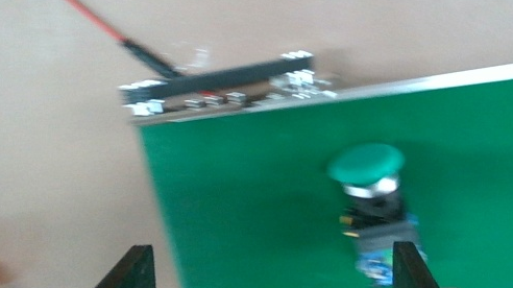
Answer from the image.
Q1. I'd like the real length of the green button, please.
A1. close to 4.3 cm

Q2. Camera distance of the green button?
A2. It's about 23.2 cm away.

